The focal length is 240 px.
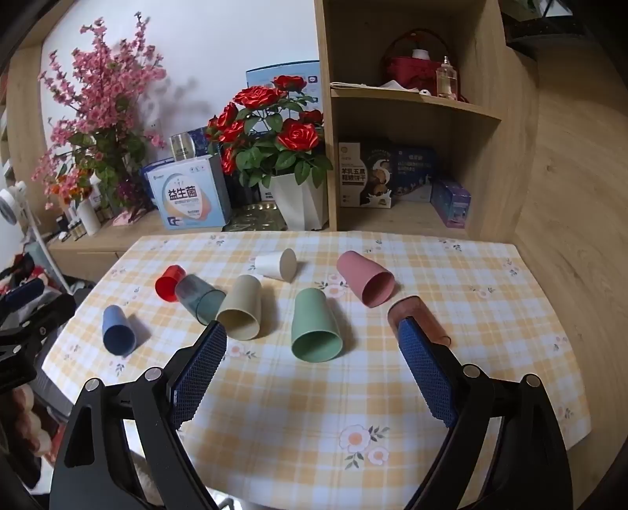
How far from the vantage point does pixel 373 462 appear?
21.0 centimetres

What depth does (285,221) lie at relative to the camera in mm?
679

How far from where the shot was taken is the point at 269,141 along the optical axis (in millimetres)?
471

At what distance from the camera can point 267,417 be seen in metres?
0.27

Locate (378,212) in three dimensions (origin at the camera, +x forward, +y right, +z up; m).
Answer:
(0.756, 0.223, 0.156)

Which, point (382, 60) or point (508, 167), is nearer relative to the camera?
point (508, 167)

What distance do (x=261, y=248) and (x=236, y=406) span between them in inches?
15.26

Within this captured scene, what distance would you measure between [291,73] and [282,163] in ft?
1.35

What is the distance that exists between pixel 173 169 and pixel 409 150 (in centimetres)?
77.8

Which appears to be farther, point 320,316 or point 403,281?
point 403,281

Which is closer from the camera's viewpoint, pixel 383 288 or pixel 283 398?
pixel 283 398

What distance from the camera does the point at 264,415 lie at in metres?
0.28

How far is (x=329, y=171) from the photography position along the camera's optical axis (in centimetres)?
52.3

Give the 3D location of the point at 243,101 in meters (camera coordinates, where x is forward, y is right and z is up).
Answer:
(0.406, -0.135, 0.326)

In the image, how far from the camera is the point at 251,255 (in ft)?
1.89

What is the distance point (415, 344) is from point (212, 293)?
36.1cm

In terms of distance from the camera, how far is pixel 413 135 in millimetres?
729

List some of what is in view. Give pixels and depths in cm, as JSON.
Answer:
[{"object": "dark blue cup", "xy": [117, 332], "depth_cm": 37.0}, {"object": "desk", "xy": [451, 283], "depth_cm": 44.5}, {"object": "white cup", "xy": [277, 265], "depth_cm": 45.1}, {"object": "pink cup", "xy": [366, 279], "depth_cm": 38.3}]
